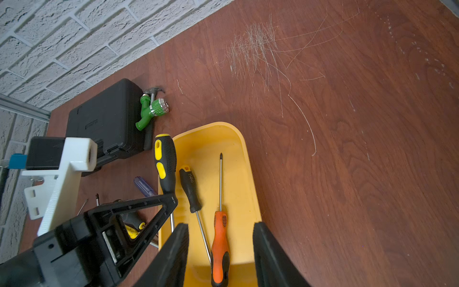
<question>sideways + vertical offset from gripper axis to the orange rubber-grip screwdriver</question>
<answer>left by 3 mm; down by 177 mm</answer>
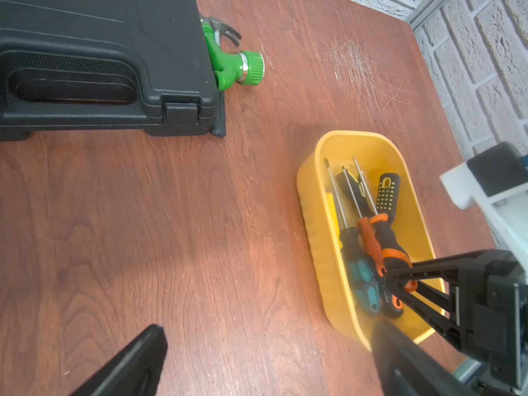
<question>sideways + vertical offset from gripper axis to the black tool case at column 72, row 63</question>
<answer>left by 164 mm; up by 103 mm</answer>
